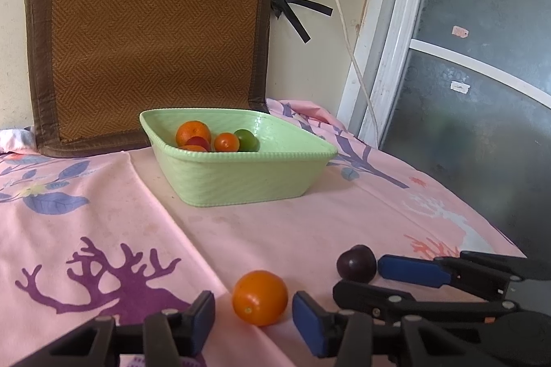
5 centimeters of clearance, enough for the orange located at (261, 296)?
yes
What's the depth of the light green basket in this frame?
24.9 centimeters
